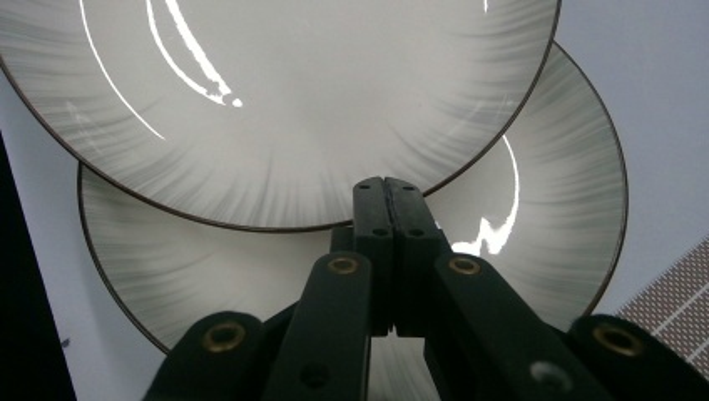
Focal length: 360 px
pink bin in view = no
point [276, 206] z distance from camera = 0.14 meters
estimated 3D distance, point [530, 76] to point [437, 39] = 0.04 meters
